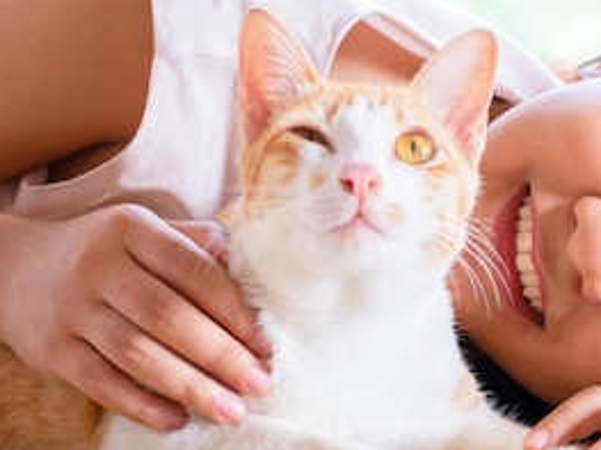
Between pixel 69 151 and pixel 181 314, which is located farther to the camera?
pixel 69 151

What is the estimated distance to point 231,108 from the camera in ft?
3.98

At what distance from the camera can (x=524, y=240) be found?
1.12 m

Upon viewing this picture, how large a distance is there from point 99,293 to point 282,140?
0.47 feet

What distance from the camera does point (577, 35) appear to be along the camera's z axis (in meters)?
2.27

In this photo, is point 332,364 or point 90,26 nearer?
point 332,364

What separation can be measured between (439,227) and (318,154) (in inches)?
3.2

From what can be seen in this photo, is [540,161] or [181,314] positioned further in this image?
[540,161]

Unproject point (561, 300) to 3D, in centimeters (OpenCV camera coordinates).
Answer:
(18, 5, 108)

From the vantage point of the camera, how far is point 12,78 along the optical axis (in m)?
1.17

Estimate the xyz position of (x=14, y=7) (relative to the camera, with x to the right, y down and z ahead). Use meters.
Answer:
(-0.21, -0.16, 1.18)

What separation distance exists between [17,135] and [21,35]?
0.08 m

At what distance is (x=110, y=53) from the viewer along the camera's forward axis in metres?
1.19

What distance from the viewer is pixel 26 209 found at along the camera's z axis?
4.03 ft

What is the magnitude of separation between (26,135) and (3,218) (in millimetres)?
135

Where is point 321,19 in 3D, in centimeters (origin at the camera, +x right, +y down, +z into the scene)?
(2, -16, 121)

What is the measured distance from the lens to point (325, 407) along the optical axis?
91 cm

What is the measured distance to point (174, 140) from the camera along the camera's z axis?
3.85 feet

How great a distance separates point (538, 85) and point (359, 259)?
53 cm

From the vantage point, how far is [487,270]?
1036 millimetres

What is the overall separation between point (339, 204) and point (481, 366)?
39 cm
